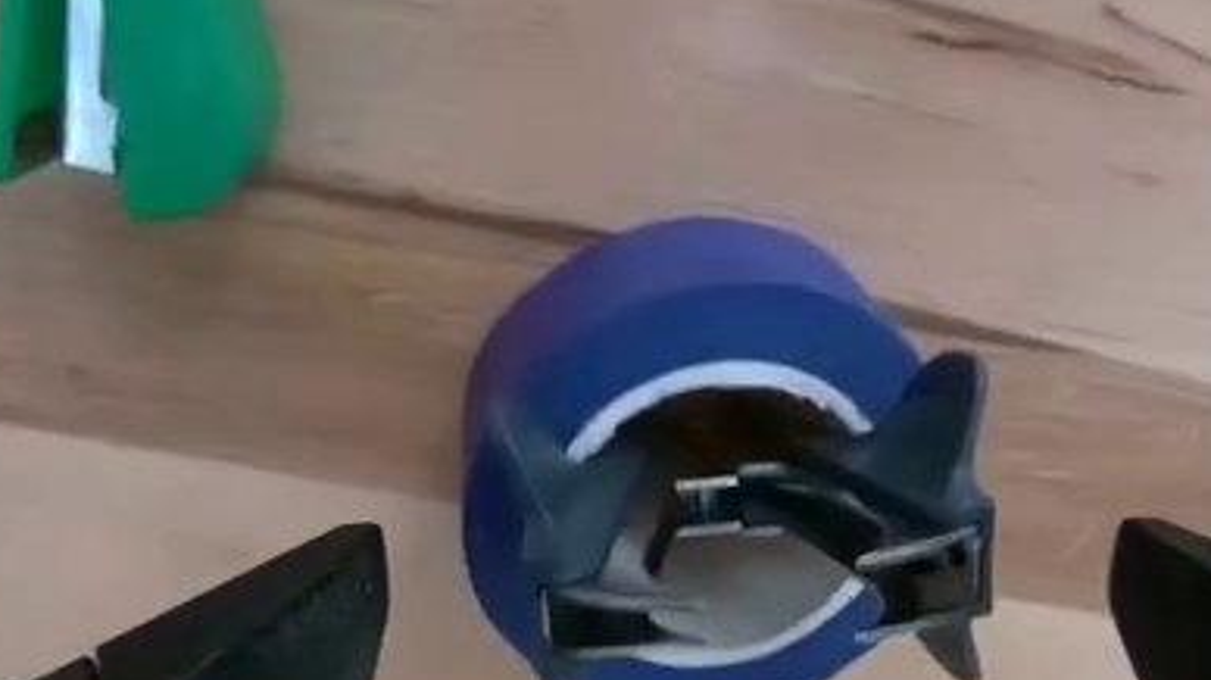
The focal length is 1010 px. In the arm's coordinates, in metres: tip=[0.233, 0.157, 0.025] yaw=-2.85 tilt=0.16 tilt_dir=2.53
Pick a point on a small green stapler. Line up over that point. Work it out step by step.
Small green stapler: at (126, 14)
Going straight down, the gripper lands at: (768, 539)
Offset right in the image ≈ -0.062 m
Offset up in the image ≈ 0.054 m
Image right, in the arm's axes = (cos(yaw), sin(yaw)) = (cos(-2.85), sin(-2.85)) = (-0.958, -0.287)
Image up, in the arm's axes = (-sin(yaw), cos(yaw)) = (0.287, -0.958)
Move = offset right × image right + offset up × image up = -0.062 × (-0.958, -0.287) + 0.054 × (0.287, -0.958) = (0.075, -0.034) m
New position = tip + move = (0.233, 0.157) + (0.075, -0.034) = (0.308, 0.123) m
Length of the move = √(0.075² + (-0.034)²) = 0.082 m
Lined up before moving (within 0.02 m)? 0.082 ≥ 0.02, so no
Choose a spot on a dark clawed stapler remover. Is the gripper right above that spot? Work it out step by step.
Dark clawed stapler remover: at (916, 450)
Going straight down, the gripper lands at: (768, 539)
Offset right in the image ≈ 0.015 m
Offset up in the image ≈ 0.011 m
Image right, in the arm's axes = (cos(yaw), sin(yaw)) = (cos(-2.85), sin(-2.85)) = (-0.958, -0.287)
Image up, in the arm's axes = (-sin(yaw), cos(yaw)) = (0.287, -0.958)
Move = offset right × image right + offset up × image up = 0.015 × (-0.958, -0.287) + 0.011 × (0.287, -0.958) = (-0.011, -0.015) m
New position = tip + move = (0.233, 0.157) + (-0.011, -0.015) = (0.222, 0.142) m
Length of the move = √((-0.011)² + (-0.015)²) = 0.019 m
Lined up (within 0.02 m)? 0.019 < 0.02, so yes
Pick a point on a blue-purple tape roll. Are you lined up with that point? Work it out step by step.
Blue-purple tape roll: at (700, 301)
Going straight down, the gripper lands at: (768, 539)
Offset right in the image ≈ -0.007 m
Offset up in the image ≈ 0.024 m
Image right, in the arm's axes = (cos(yaw), sin(yaw)) = (cos(-2.85), sin(-2.85)) = (-0.958, -0.287)
Image up, in the arm's axes = (-sin(yaw), cos(yaw)) = (0.287, -0.958)
Move = offset right × image right + offset up × image up = -0.007 × (-0.958, -0.287) + 0.024 × (0.287, -0.958) = (0.014, -0.021) m
New position = tip + move = (0.233, 0.157) + (0.014, -0.021) = (0.247, 0.136) m
Length of the move = √(0.014² + (-0.021)²) = 0.025 m
Lined up (within 0.02 m)? 0.025 ≥ 0.02, so no
